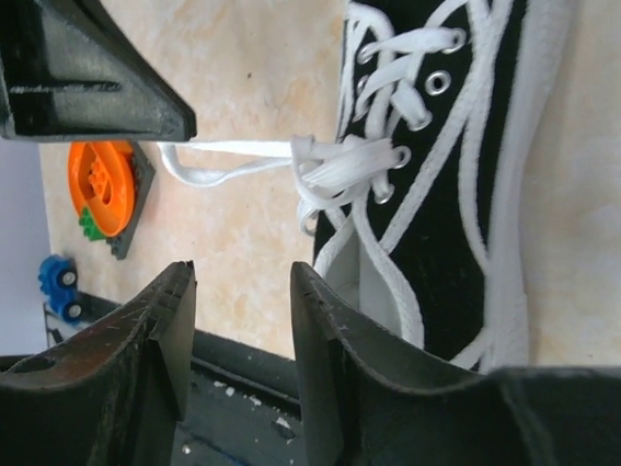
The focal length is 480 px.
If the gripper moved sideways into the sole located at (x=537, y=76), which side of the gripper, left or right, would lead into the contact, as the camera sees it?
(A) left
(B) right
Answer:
B
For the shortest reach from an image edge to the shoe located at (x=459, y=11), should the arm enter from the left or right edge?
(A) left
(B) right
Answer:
B
